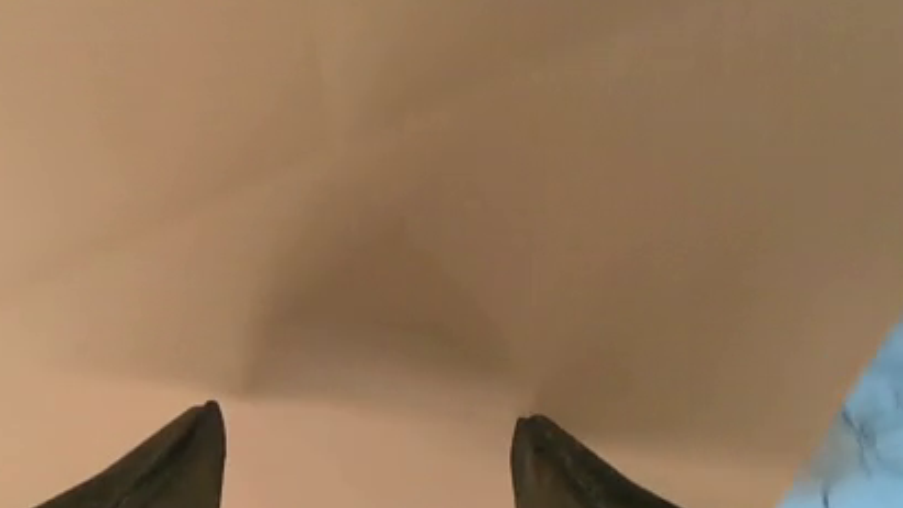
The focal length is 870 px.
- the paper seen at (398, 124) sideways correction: Right: 0.5 cm
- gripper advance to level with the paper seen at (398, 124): 3.5 cm
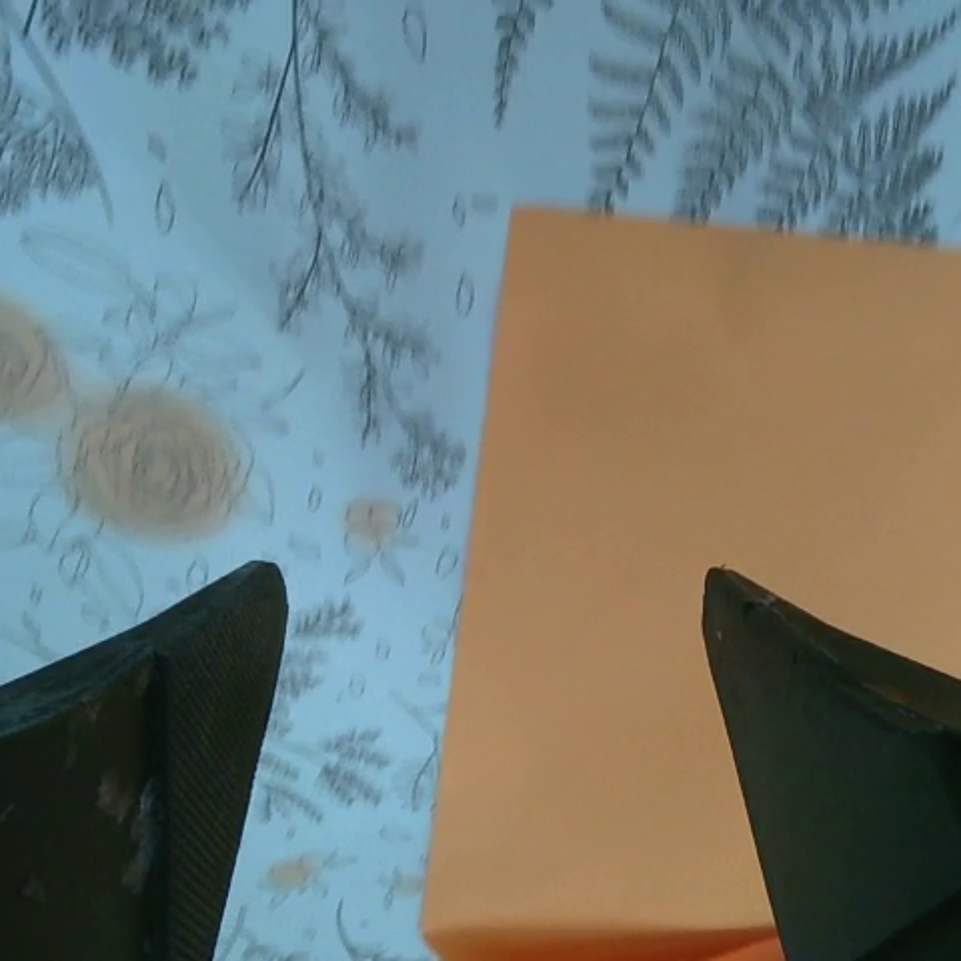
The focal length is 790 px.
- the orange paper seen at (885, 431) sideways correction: Right: 10.6 cm
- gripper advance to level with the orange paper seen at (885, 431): 6.5 cm
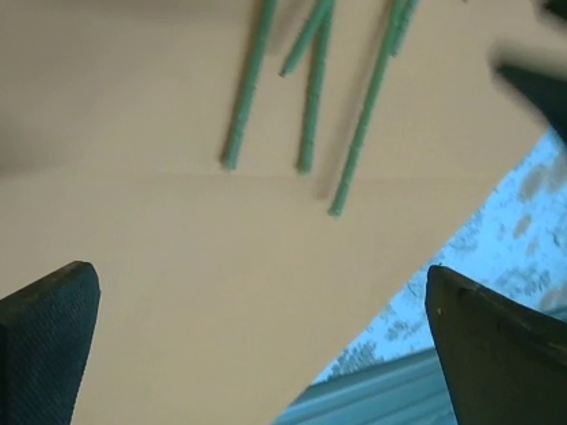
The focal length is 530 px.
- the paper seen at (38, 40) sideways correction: Left: 6.8 cm
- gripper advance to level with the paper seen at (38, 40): 6.1 cm
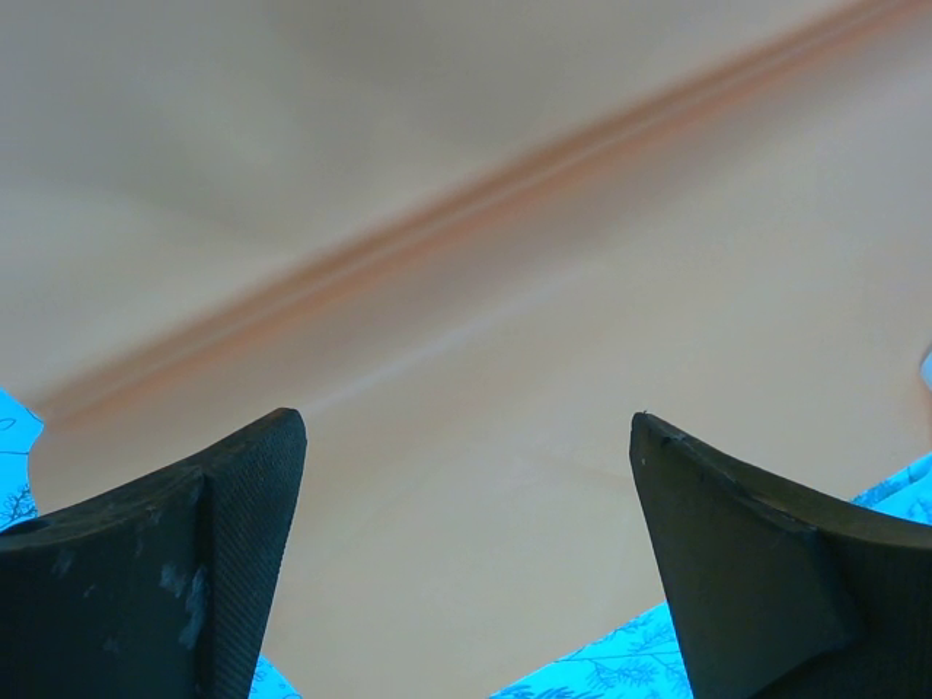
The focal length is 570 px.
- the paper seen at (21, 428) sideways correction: Left: 15.3 cm
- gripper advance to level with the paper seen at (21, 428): 2.1 cm
